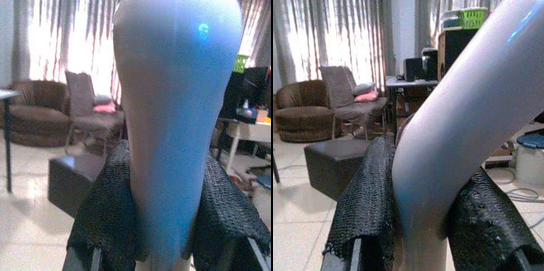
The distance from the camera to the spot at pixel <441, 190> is 6.4 centimetres.
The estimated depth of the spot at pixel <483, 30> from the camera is 6.6 centimetres.
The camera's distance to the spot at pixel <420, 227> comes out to 6.9 centimetres.
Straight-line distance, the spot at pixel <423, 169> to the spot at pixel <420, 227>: 2.0 centimetres.
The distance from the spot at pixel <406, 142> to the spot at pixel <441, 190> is 1.6 centimetres.
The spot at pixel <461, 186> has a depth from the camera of 6.6 centimetres.
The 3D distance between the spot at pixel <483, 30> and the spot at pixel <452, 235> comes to 6.0 centimetres.
